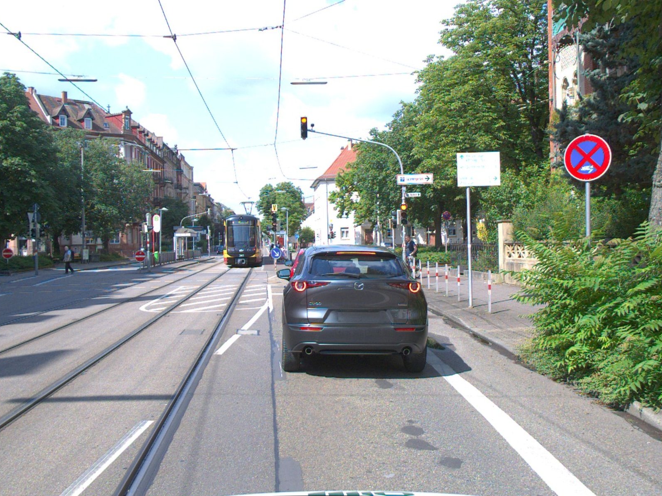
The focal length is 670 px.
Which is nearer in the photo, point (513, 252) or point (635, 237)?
point (635, 237)

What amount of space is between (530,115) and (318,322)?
30182mm

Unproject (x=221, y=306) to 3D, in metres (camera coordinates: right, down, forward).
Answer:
(-2.71, 1.39, 16.50)

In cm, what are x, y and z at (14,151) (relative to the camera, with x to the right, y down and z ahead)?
(-2219, -642, 4662)

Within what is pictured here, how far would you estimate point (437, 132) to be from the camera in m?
37.4

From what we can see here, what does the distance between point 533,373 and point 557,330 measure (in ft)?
1.98

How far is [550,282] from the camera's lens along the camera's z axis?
320 inches

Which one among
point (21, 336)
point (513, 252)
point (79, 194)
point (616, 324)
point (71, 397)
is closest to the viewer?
point (71, 397)

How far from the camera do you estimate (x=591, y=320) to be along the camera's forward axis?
745cm

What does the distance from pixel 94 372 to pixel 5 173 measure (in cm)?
4261

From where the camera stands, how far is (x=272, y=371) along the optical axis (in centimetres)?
818

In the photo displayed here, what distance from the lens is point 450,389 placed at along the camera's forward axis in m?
7.32

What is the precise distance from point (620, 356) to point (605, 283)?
861 mm

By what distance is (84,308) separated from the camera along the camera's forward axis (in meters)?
17.1

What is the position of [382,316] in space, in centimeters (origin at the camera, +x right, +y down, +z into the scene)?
(60, 76, 775)

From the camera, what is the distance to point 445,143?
1545 inches

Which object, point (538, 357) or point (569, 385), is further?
point (538, 357)

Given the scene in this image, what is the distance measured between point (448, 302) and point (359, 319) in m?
9.87

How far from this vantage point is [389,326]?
7589 millimetres

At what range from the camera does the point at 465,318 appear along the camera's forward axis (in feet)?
46.1

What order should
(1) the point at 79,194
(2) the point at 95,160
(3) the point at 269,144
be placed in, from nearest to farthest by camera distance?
(3) the point at 269,144
(1) the point at 79,194
(2) the point at 95,160

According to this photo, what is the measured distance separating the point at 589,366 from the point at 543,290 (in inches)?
43.8
